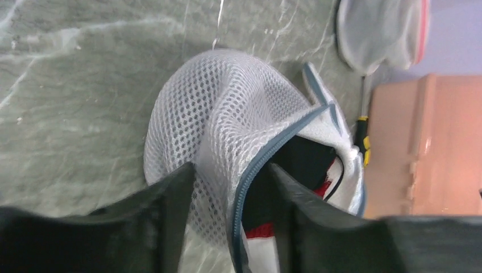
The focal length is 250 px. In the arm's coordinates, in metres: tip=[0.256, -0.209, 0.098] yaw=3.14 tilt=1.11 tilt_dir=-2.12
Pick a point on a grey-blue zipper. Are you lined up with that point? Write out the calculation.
Grey-blue zipper: pixel (280, 139)
Where the gripper would land if it went straight down: (160, 156)
Offset right in the picture ≈ 0.014 m
Offset up in the picture ≈ 0.017 m
Picture right, in the arm's axes = (cos(yaw), sin(yaw)) = (cos(3.14), sin(3.14)) = (-1.000, 0.002)
Picture up, in the arm's axes = (-sin(yaw), cos(yaw)) = (-0.002, -1.000)
Move = offset right × picture right + offset up × picture up = 0.014 × (-1.000, 0.002) + 0.017 × (-0.002, -1.000) = (-0.014, -0.017) m
Goal = tip + move = (0.256, -0.209) + (-0.014, -0.017) = (0.242, -0.226) m
Length of the move = √((-0.014)² + (-0.017)²) = 0.022 m
Lined up (within 0.02 m)? 0.022 ≥ 0.02, so no
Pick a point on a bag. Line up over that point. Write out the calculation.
Bag: pixel (382, 25)
Where the gripper would land if it went straight down: (160, 156)
Offset right in the picture ≈ 0.298 m
Offset up in the picture ≈ 0.181 m
Picture right, in the arm's axes = (cos(yaw), sin(yaw)) = (cos(3.14), sin(3.14)) = (-1.000, 0.002)
Picture up, in the arm's axes = (-sin(yaw), cos(yaw)) = (-0.002, -1.000)
Move = offset right × picture right + offset up × picture up = 0.298 × (-1.000, 0.002) + 0.181 × (-0.002, -1.000) = (-0.298, -0.180) m
Goal = tip + move = (0.256, -0.209) + (-0.298, -0.180) = (-0.042, -0.389) m
Length of the move = √((-0.298)² + (-0.180)²) = 0.348 m
Already lined up (within 0.02 m)? 0.348 ≥ 0.02, so no
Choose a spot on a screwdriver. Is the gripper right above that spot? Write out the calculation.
Screwdriver: pixel (362, 139)
Where the gripper would land if it went straight down: (160, 156)
Offset right in the picture ≈ 0.413 m
Offset up in the picture ≈ 0.012 m
Picture right, in the arm's axes = (cos(yaw), sin(yaw)) = (cos(3.14), sin(3.14)) = (-1.000, 0.002)
Picture up, in the arm's axes = (-sin(yaw), cos(yaw)) = (-0.002, -1.000)
Move = offset right × picture right + offset up × picture up = 0.413 × (-1.000, 0.002) + 0.012 × (-0.002, -1.000) = (-0.413, -0.011) m
Goal = tip + move = (0.256, -0.209) + (-0.413, -0.011) = (-0.157, -0.220) m
Length of the move = √((-0.413)² + (-0.011)²) = 0.413 m
Lined up (within 0.02 m)? 0.413 ≥ 0.02, so no
